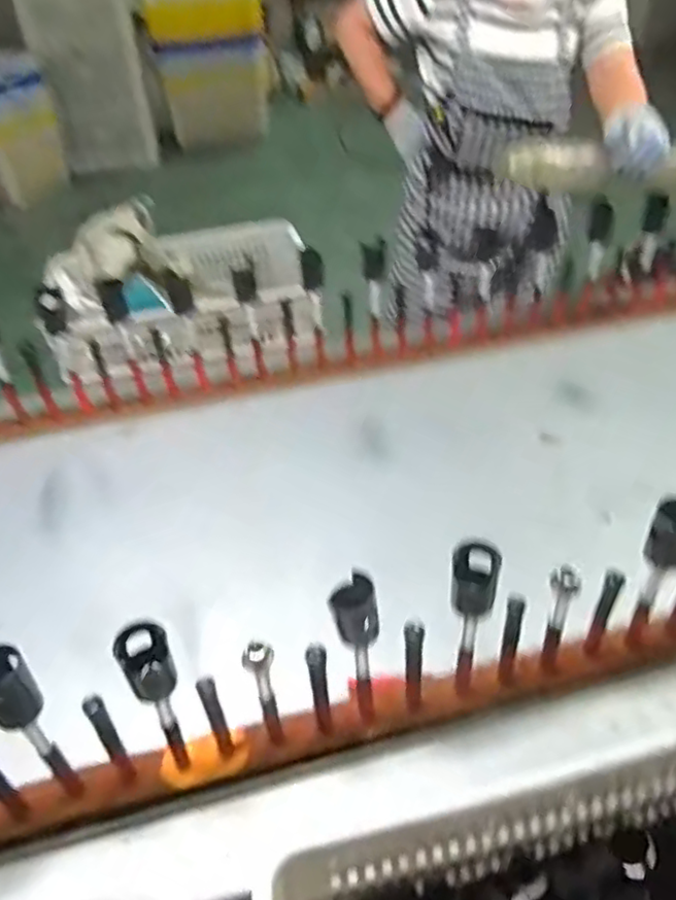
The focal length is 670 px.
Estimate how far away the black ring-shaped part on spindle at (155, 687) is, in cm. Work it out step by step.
Endpoints: (138, 622), (181, 771)
Actual span ~ 14.3 cm
Span in the image = sqrt((181 - 138)**2 + (771 - 622)**2) = 155 px
Depth = focal length * actual span / span in the image = 670 * 14.3 / 155 = 61.8 cm
